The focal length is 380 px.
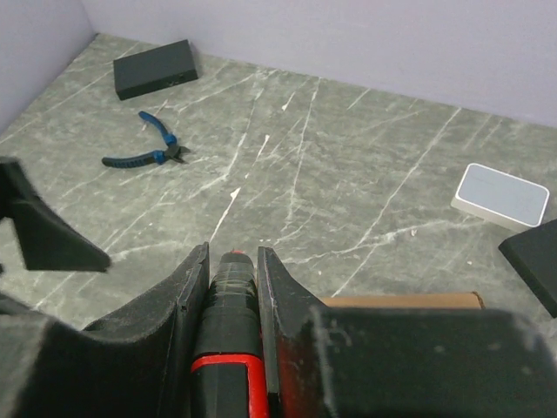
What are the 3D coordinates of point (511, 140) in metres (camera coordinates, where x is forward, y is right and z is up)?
(0.596, 0.352, 0.104)

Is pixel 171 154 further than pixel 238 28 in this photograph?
No

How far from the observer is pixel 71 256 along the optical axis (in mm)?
314

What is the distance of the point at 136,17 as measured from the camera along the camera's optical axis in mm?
771

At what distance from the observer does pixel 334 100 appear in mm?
667

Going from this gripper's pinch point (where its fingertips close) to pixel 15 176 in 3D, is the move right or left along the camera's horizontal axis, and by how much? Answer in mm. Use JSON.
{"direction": "left", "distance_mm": 197}

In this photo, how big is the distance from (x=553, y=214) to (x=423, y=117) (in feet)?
0.750

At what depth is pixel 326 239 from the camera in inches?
20.97

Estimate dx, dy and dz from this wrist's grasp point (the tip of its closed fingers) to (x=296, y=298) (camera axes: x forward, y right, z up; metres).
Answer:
(-0.057, 0.021, -0.003)

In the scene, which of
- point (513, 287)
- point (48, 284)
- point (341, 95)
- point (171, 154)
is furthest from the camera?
point (341, 95)

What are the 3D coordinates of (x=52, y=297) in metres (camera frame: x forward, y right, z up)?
(0.515, -0.323, -0.126)

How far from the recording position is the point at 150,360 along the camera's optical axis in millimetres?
60

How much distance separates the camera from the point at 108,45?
80.9 cm

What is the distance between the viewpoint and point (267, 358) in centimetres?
9.0

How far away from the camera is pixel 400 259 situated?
0.510 meters

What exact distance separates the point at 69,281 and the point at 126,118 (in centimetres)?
31.9

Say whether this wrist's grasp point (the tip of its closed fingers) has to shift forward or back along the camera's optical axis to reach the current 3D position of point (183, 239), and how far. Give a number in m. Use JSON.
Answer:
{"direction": "forward", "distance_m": 0.399}

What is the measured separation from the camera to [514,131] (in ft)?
1.982

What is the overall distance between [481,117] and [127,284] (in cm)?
60.2

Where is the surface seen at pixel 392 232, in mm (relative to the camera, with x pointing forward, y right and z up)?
(531, 156, -32)

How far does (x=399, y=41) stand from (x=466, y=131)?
17.5 cm

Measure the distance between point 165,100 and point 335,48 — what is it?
1.058 feet

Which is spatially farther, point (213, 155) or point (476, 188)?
point (213, 155)

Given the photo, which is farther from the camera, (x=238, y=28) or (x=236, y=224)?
(x=238, y=28)

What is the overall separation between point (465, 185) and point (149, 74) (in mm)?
580

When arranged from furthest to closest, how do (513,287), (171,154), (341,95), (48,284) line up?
(341,95) → (171,154) → (48,284) → (513,287)

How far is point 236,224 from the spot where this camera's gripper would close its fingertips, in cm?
40.9
